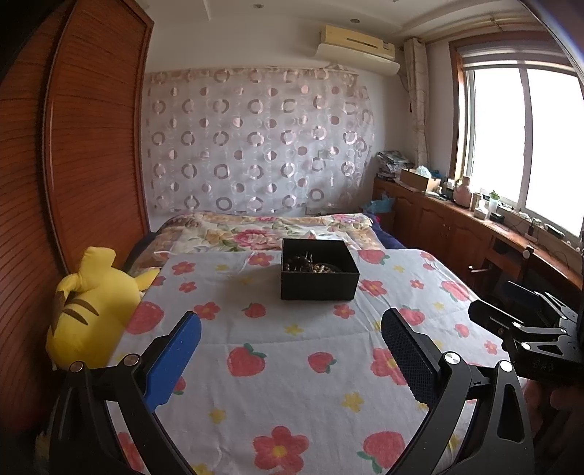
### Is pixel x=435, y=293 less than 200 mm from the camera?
no

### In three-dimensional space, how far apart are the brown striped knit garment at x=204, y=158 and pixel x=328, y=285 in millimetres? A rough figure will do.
I don't see any brown striped knit garment in this image.

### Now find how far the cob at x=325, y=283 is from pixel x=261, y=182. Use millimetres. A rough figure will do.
I don't see any cob in this image.

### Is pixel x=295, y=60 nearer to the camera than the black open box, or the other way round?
the black open box

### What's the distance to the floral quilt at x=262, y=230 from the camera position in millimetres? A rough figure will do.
1350 mm

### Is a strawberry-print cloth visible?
yes

